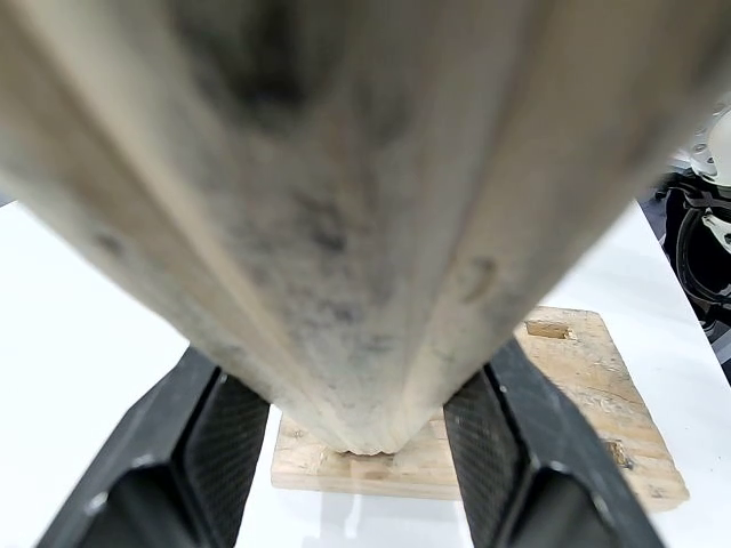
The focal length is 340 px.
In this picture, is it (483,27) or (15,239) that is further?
(15,239)

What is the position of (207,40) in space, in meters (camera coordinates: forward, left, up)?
(0.026, 0.012, 0.019)

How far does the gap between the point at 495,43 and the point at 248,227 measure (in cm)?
2.8

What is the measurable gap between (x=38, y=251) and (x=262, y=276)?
1.068ft

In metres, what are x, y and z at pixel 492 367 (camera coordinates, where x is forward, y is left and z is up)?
(0.063, -0.024, -0.014)

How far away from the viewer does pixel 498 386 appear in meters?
0.061

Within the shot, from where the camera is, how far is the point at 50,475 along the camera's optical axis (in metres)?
0.170

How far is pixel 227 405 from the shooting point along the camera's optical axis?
6.4 centimetres

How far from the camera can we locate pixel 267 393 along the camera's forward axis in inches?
2.87

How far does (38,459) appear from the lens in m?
0.173

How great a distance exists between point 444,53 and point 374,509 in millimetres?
197

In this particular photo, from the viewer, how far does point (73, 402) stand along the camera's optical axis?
0.642ft

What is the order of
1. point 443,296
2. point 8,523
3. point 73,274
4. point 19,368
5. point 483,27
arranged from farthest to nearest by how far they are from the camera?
point 73,274 > point 19,368 > point 8,523 > point 443,296 > point 483,27

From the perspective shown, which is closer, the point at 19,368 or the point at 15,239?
the point at 19,368

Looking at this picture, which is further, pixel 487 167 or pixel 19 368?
pixel 19 368

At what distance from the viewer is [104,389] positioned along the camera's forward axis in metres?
0.203

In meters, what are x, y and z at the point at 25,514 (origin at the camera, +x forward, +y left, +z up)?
(0.156, 0.158, -0.104)

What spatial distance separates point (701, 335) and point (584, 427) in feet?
1.250

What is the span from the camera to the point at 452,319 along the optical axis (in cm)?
5.2

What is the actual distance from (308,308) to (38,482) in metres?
0.213

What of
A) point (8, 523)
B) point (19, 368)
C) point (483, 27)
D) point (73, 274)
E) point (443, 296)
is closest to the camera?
point (483, 27)

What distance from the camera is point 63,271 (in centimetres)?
25.7
